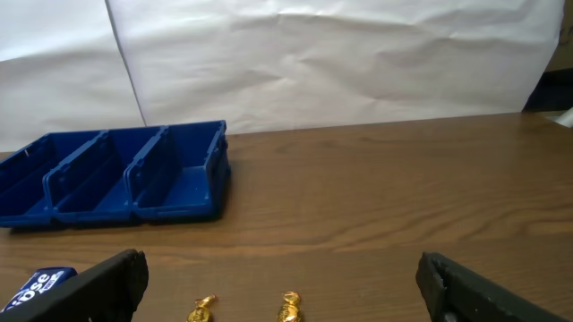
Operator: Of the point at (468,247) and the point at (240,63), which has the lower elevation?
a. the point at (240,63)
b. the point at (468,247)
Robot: b. the point at (468,247)
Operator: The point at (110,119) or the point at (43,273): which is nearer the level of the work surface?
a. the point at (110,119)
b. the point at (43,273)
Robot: b. the point at (43,273)
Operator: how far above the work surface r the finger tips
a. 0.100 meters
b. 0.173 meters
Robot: b. 0.173 meters
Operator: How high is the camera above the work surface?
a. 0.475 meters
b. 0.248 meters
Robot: b. 0.248 meters
